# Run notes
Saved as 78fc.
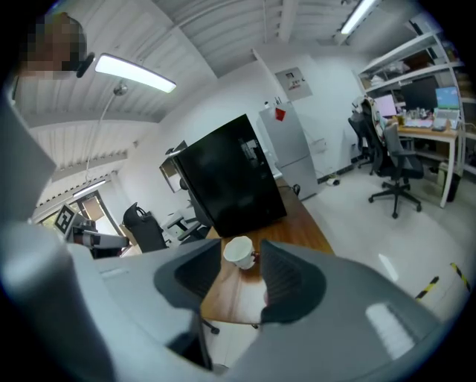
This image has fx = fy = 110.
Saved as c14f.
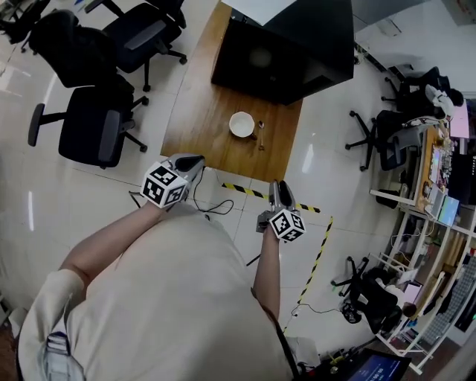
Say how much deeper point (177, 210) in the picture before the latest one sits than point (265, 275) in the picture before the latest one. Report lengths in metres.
approximately 2.8 meters
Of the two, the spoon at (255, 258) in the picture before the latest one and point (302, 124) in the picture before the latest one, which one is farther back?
point (302, 124) in the picture before the latest one
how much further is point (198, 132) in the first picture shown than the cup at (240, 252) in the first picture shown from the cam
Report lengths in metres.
approximately 1.7 meters
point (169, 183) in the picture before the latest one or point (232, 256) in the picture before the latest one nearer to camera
point (232, 256) in the picture before the latest one
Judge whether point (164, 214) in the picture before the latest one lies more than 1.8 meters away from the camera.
yes
